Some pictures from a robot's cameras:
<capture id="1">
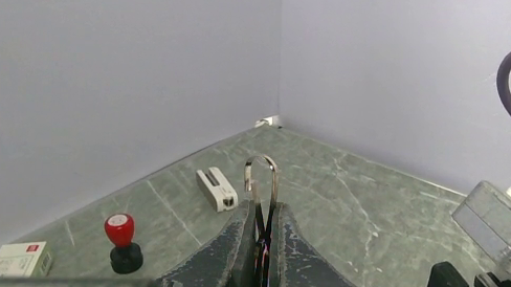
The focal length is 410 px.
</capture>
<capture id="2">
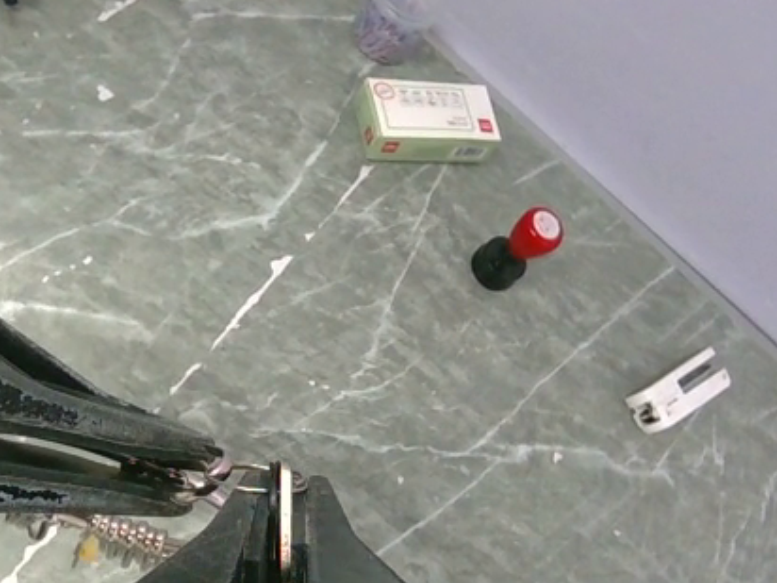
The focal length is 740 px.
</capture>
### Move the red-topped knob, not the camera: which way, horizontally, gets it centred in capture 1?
Right.

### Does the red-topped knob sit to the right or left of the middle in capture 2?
Right.

